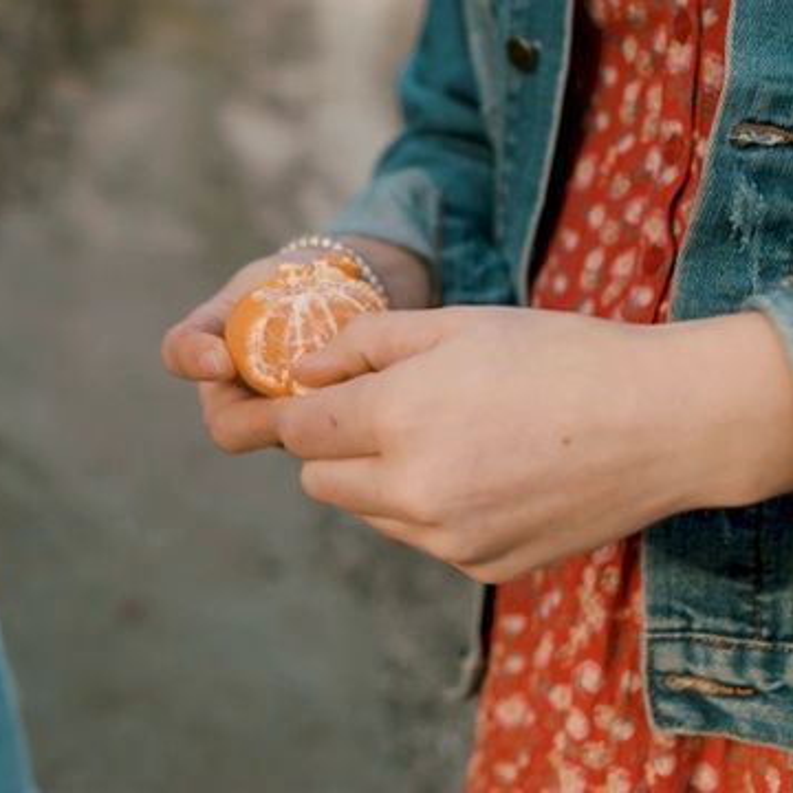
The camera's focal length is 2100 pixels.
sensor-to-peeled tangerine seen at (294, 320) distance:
651 mm
